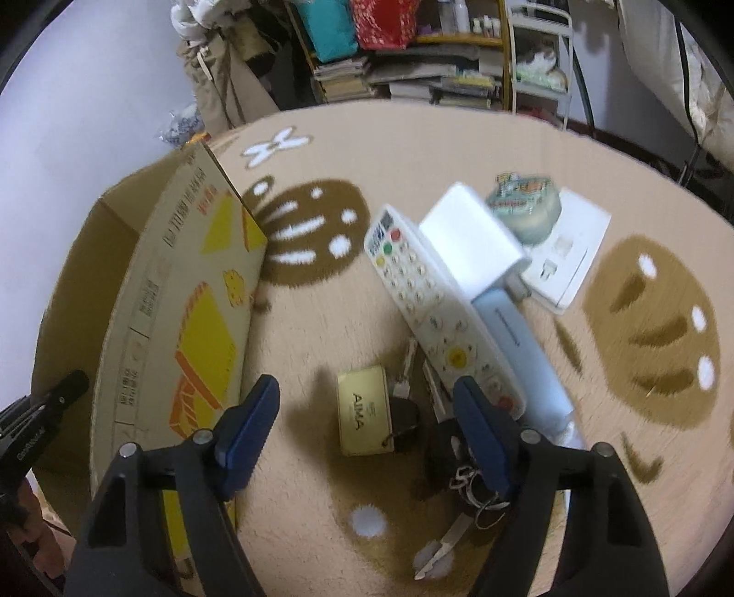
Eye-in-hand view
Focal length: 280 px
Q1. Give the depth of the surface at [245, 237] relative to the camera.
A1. ~19.0 cm

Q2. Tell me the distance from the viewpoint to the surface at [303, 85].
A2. ~87.1 cm

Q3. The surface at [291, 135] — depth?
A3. ~31.8 cm

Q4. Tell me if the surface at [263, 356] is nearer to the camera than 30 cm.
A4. Yes

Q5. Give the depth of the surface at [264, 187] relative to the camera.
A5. ~26.2 cm

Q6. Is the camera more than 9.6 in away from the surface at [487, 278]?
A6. No

